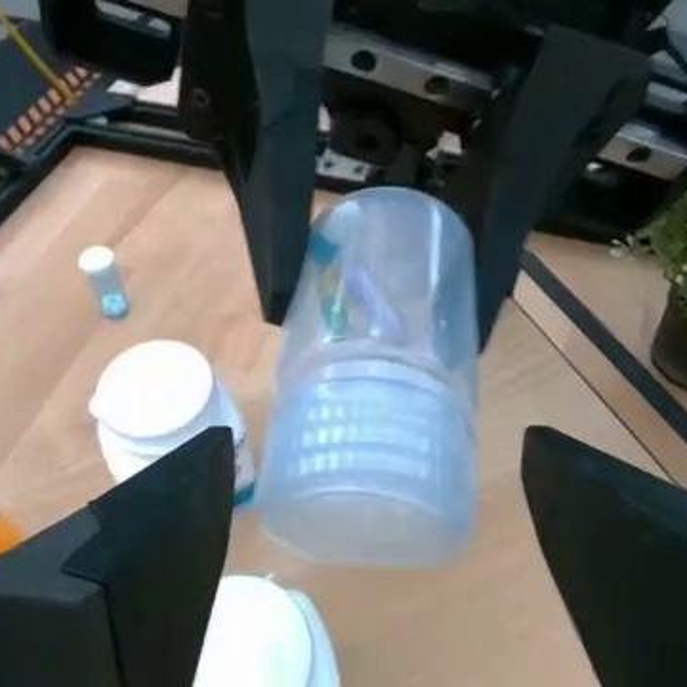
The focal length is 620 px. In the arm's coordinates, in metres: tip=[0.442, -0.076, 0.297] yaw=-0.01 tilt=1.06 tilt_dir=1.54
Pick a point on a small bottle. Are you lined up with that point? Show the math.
Small bottle: pixel (96, 260)
Where the gripper would land if it went straight down: (376, 456)
Gap right in the image ≈ -0.179 m
Gap up in the image ≈ 0.314 m
Image right, in the arm's axes = (cos(yaw), sin(yaw)) = (cos(-0.01), sin(-0.01)) = (1.000, -0.010)
Image up, in the arm's axes = (-sin(yaw), cos(yaw)) = (0.010, 1.000)
Move = gap right * image right + gap up * image up = -0.179 * (1.000, -0.010) + 0.314 * (0.010, 1.000) = (-0.176, 0.316) m
Target = tip + move = (0.442, -0.076) + (-0.176, 0.316) = (0.266, 0.240) m
Length of the move = sqrt((-0.176)^2 + 0.316^2) = 0.362 m
Lined up (within 0.02 m)? 0.362 >= 0.02, so no
